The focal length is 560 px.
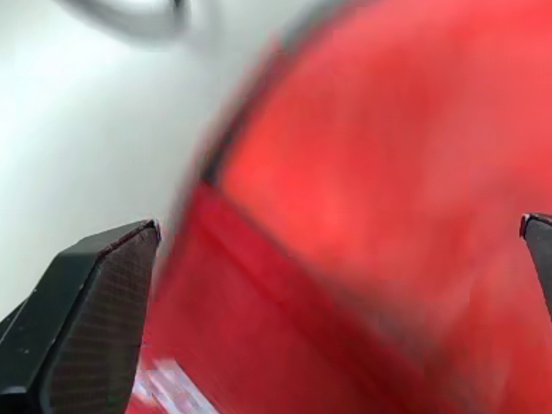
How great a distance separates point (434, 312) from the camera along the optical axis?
143mm

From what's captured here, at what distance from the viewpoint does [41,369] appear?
0.202ft

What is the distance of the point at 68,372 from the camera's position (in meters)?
0.066

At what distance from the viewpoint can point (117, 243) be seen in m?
0.087

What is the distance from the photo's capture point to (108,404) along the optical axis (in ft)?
0.260

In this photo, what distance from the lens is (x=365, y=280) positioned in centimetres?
15.1

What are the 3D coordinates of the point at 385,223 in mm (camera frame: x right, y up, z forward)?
(30, -4, 152)

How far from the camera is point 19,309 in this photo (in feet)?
0.237

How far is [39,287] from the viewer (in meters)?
0.074

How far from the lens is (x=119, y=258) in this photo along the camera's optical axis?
0.278 feet

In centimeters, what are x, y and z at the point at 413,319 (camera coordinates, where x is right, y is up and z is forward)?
(3.5, -2.9, 14.4)

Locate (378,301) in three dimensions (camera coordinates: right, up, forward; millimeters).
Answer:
(27, -25, 150)
